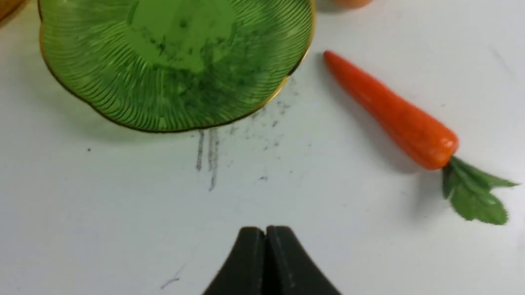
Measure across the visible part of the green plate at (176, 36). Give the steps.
Physical span ~ 23.3 cm
Opposite edges: (41, 45), (309, 45)
Span in the image = 309 - 41 = 268 px
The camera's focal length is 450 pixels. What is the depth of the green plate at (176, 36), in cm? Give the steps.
Depth = focal length * physical span / span in the image = 450 * 23.3 / 268 = 39.1 cm
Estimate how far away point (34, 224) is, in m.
0.394
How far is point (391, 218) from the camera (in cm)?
38.6
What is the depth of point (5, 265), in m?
0.387
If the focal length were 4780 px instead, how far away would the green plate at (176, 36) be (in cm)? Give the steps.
Depth = focal length * physical span / span in the image = 4780 * 23.3 / 268 = 415.6 cm
